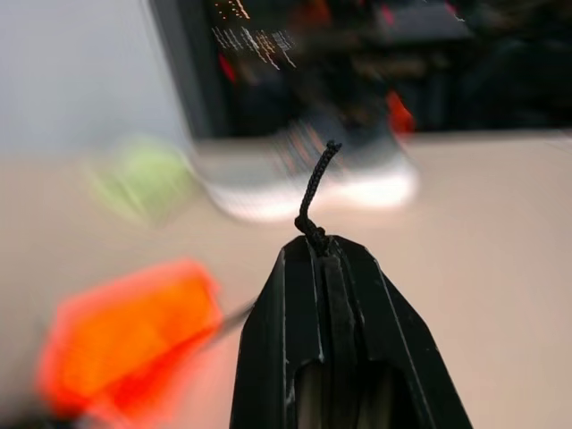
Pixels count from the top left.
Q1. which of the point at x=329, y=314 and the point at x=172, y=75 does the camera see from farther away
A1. The point at x=172, y=75

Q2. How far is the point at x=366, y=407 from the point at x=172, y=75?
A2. 79.5 centimeters

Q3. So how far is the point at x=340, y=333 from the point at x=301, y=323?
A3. 0.8 centimeters

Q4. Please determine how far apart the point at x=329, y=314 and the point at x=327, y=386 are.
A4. 1.3 centimeters

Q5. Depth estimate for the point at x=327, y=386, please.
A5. 6.0 centimeters

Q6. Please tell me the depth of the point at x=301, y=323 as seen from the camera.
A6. 6.3 centimeters

